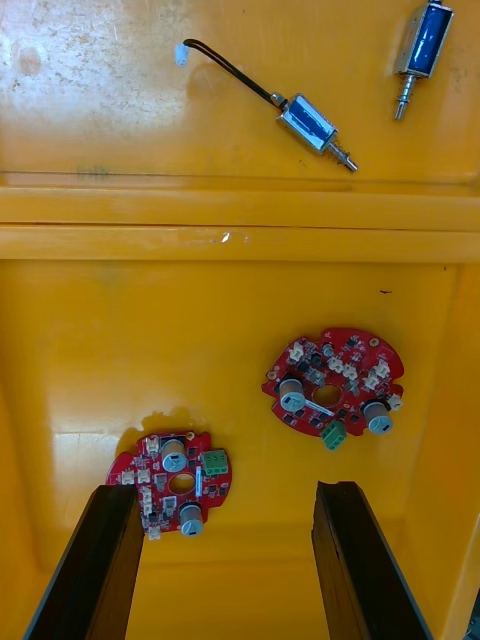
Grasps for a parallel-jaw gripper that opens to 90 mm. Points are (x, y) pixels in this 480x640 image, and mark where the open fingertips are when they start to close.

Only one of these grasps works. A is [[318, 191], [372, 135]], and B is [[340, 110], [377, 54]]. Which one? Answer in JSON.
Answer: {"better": "A", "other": "misses"}

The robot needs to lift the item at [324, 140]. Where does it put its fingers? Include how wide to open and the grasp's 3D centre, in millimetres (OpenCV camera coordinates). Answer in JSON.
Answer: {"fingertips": [[293, 163], [336, 104]], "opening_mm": 38, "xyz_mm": [47, -98, 218]}

